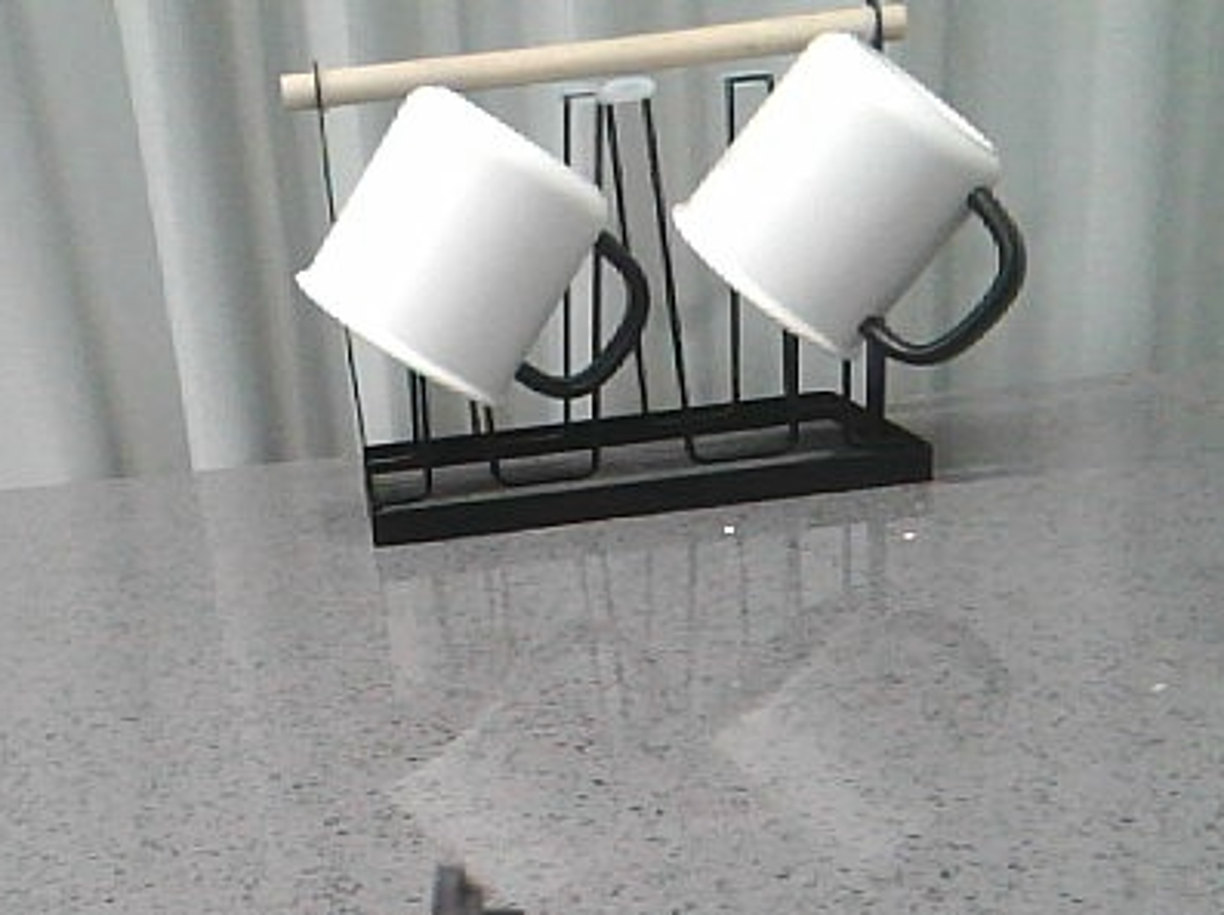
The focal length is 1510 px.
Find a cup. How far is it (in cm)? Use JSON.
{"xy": [852, 177], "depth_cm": 53.7}
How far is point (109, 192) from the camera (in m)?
0.76
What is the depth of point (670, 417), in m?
0.72
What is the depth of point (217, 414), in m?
0.78
